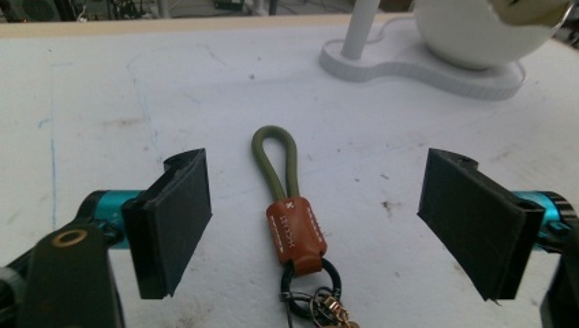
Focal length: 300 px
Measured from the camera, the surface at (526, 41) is 26.7 centimetres away.
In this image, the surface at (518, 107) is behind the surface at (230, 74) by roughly 4.9 centimetres.
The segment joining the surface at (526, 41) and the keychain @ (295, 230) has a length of 28.4 centimetres.
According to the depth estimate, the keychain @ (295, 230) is 14.6 centimetres from the camera.
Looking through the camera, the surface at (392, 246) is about 16.3 centimetres away.
